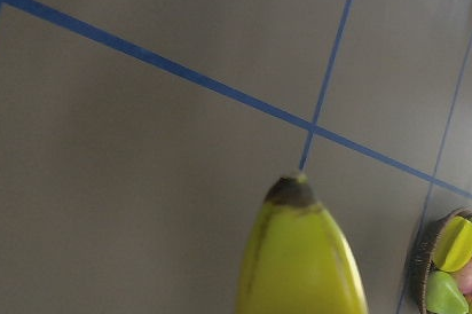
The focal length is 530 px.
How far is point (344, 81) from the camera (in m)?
0.692
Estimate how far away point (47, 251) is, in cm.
42.3
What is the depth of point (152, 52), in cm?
46.3
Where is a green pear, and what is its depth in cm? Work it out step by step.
Pixel: (443, 299)
Edges: (427, 292), (463, 295)
Size in the image = √((463 - 427)² + (295 - 292)²) = 36 px
Real size ≈ 6.7 cm
Depth = focal length · real size / size in the image = 530 · 6.7 / 36 = 98.6 cm
